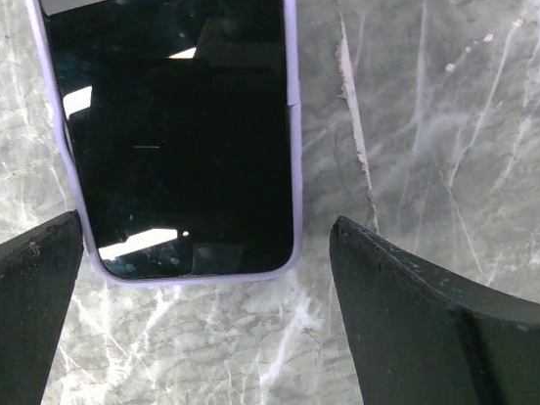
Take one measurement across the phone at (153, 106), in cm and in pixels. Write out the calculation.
True size: about 7.7 cm
Endpoints: (54, 111), (298, 101)
Size in pixels = sqrt((298 - 54)^2 + (111 - 101)^2) = 244 px
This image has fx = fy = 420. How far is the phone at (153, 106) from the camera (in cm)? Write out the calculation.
Depth = focal length * true size / size in pixels = 420 * 7.7 / 244 = 13.3 cm
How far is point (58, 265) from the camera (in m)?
0.126
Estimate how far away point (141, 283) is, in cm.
15.5
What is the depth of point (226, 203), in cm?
14.3
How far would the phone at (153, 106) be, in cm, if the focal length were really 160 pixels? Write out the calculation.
Depth = focal length * true size / size in pixels = 160 * 7.7 / 244 = 5.0 cm
